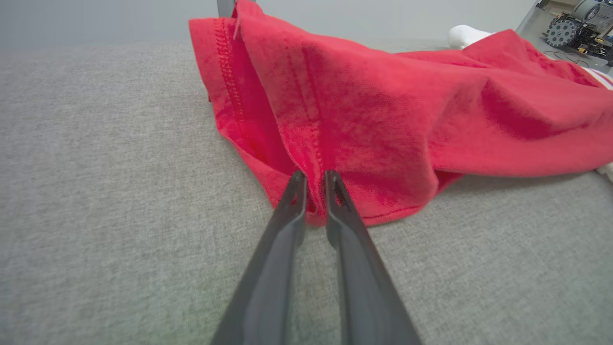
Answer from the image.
Q: Quick one: depth of pixel (180, 305), in cm? Just the number.
A: 8.1
Q: Find the garment. Give the pixel, then the depth in cm.
A: (383, 120), 8.7 centimetres
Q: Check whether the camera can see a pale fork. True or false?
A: false
